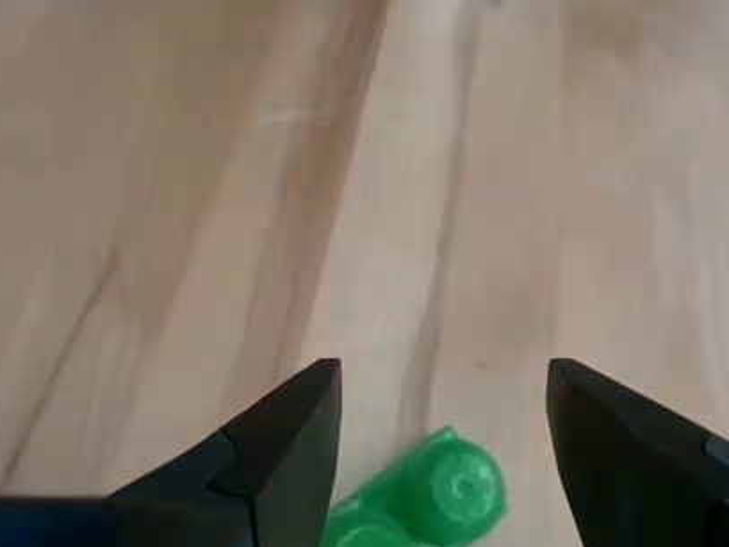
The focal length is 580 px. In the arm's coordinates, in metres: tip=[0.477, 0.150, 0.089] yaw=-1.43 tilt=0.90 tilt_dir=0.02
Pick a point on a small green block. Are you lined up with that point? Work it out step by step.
Small green block: pixel (414, 510)
Going straight down, the gripper lands at: (395, 459)
Offset right in the picture ≈ 0.004 m
Offset up in the picture ≈ -0.015 m
Picture right, in the arm's axes = (cos(yaw), sin(yaw)) = (cos(-1.43), sin(-1.43)) = (0.140, -0.990)
Picture up, in the arm's axes = (-sin(yaw), cos(yaw)) = (0.990, 0.140)
Move = offset right × picture right + offset up × picture up = 0.004 × (0.140, -0.990) + (-0.015) × (0.990, 0.140) = (-0.014, -0.006) m
Goal = tip + move = (0.477, 0.150) + (-0.014, -0.006) = (0.463, 0.144) m
Length of the move = √((-0.014)² + (-0.006)²) = 0.015 m
Lined up (within 0.02 m)? 0.015 < 0.02, so yes
